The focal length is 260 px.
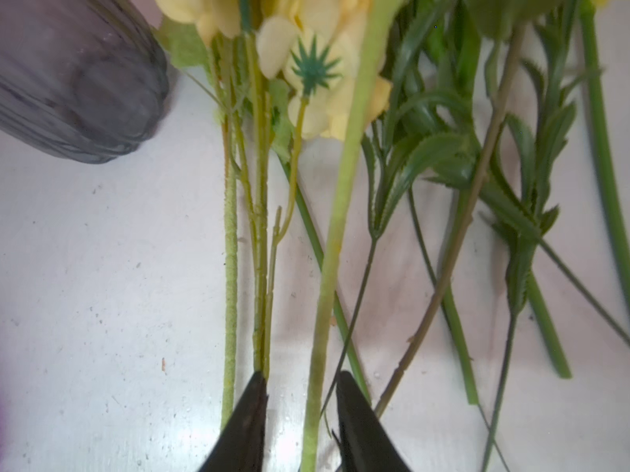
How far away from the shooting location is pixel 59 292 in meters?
0.18

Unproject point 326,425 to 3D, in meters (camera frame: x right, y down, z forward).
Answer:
(0.006, 0.097, 0.146)

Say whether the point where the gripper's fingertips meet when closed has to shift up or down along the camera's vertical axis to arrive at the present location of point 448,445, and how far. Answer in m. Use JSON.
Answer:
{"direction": "down", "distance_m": 0.048}

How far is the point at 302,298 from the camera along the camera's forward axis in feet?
0.51

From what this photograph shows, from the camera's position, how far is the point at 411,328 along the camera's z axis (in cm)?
14.7

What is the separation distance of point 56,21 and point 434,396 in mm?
250

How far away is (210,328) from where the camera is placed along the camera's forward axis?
161 mm

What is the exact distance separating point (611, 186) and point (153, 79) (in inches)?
10.22

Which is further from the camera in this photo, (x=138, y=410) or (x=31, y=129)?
(x=138, y=410)

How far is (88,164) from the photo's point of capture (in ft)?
0.61

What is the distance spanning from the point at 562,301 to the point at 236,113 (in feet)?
0.64

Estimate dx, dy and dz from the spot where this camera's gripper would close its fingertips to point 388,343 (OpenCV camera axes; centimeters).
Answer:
(4.4, 0.5, 5.2)

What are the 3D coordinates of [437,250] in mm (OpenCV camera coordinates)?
(66, 7, 149)

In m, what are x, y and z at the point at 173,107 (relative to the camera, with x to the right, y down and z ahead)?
(-0.101, -0.085, 0.182)

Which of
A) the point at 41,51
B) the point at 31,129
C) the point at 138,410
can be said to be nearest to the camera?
the point at 41,51

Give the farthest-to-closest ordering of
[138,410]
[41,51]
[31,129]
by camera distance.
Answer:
[138,410] → [31,129] → [41,51]

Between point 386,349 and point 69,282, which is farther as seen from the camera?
point 69,282

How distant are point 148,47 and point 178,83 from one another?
2.8 cm

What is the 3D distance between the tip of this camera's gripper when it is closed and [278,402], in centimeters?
7.0

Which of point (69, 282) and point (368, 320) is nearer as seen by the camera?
point (368, 320)

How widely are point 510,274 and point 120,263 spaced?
0.23 m

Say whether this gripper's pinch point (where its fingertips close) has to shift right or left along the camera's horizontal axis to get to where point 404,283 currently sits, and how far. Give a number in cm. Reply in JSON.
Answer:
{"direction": "right", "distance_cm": 5.4}

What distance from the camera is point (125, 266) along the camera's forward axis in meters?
0.17

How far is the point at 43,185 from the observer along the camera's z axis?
0.621 ft

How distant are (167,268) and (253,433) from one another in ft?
0.44

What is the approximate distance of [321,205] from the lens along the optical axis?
16.1cm

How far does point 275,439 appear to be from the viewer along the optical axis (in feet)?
0.49
